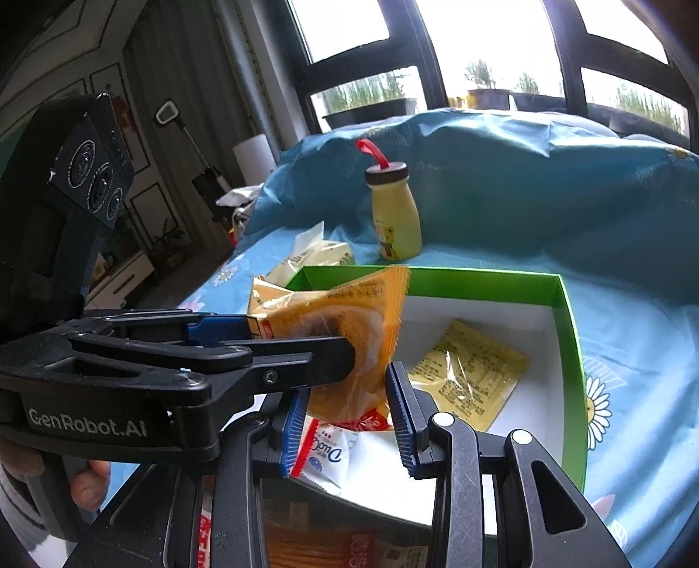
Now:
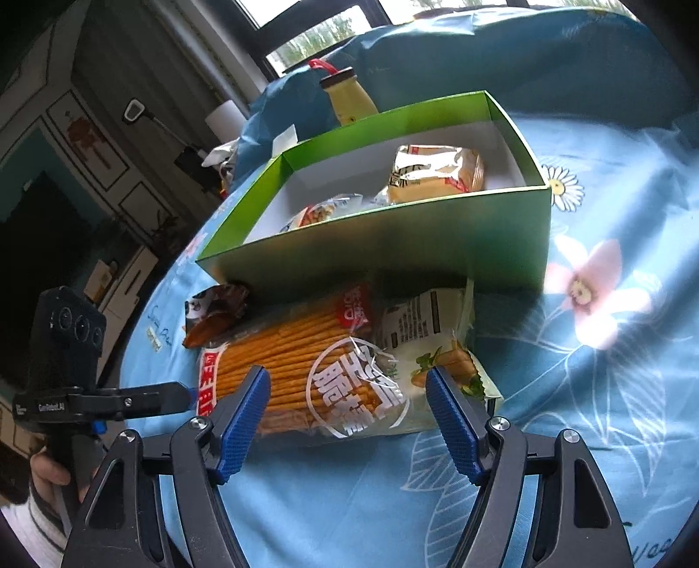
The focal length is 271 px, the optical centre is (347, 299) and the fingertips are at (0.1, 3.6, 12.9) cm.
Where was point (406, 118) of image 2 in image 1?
[460, 281]
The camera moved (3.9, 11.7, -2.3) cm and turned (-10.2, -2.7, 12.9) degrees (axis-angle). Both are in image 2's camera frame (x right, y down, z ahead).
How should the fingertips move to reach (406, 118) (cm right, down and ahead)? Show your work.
Same point in image 1: (460, 281)
Lens distortion: too large to triangulate
Depth ≈ 24.0 cm
Right of the camera ≈ 6.4 cm
Down from the camera ≈ -19.6 cm
From the fingertips = (right, down, depth) - fingertips = (6.4, -19.6, 24.0) - (0.1, 3.6, 12.9) = (6.3, -23.2, 11.1) cm
Would the fingertips close on that exact spot? no
